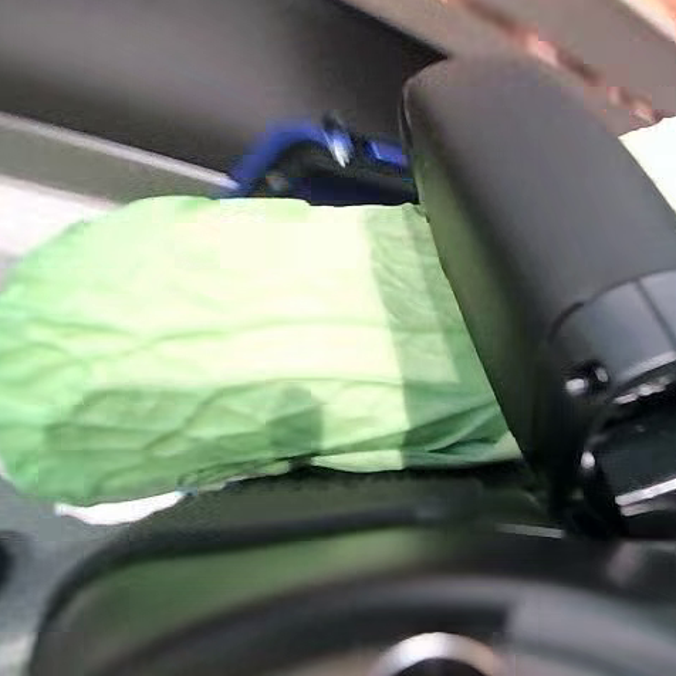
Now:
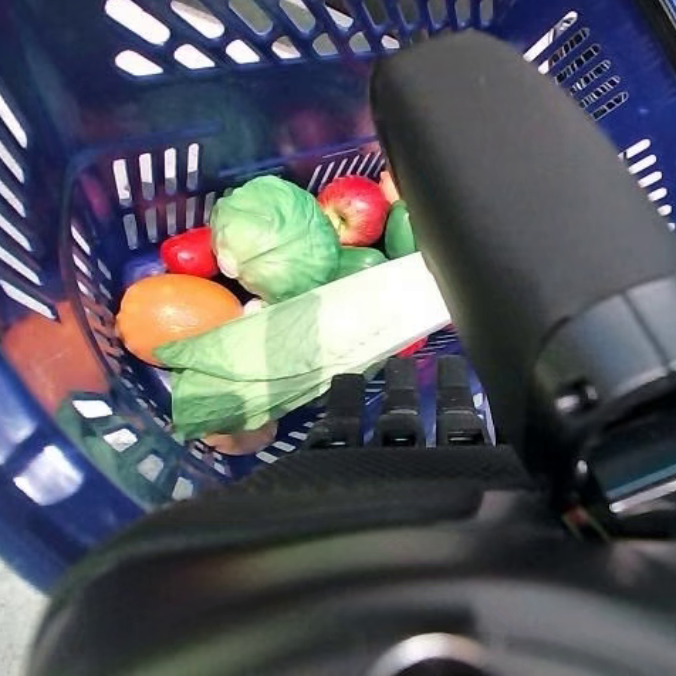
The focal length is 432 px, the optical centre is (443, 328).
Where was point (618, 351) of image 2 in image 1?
moved
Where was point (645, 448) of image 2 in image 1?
on the gripper
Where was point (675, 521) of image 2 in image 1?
on the gripper
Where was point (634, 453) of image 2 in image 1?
on the gripper
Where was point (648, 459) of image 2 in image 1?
on the gripper
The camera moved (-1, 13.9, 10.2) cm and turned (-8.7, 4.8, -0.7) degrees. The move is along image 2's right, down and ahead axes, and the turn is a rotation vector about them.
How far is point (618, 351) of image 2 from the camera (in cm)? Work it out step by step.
Same point in image 1: it moved, so can't triangulate
Depth by eye: about 5.2 cm
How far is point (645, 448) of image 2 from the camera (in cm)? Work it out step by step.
Same point in image 1: it moves with the camera, so can't triangulate
Depth by eye: about 5.6 cm
